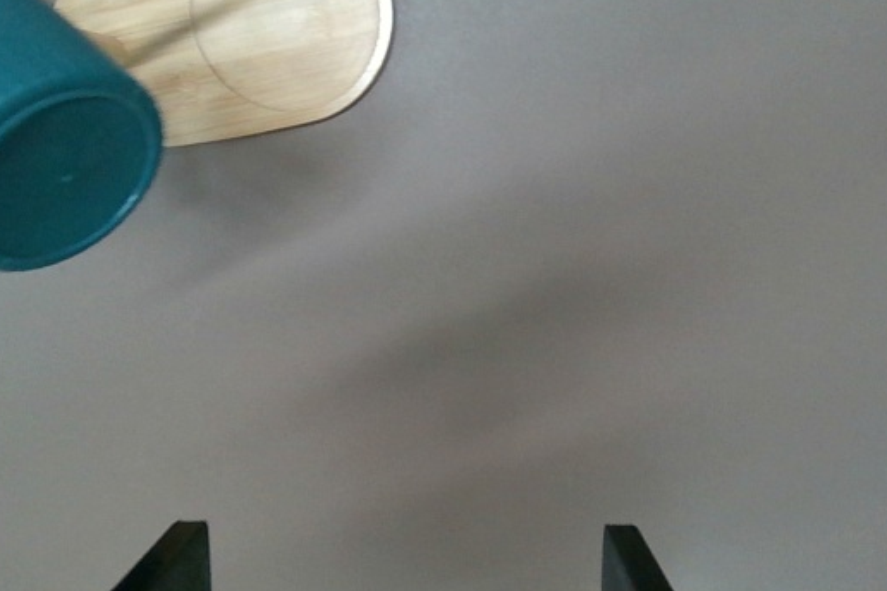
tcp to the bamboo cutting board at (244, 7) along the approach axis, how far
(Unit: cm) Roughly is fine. approx. 27cm
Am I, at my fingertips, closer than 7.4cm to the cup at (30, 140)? no
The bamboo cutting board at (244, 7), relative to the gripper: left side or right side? left
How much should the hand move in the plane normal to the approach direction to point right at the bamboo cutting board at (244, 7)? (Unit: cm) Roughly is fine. left by 12cm, up by 22cm
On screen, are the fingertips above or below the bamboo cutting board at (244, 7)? below
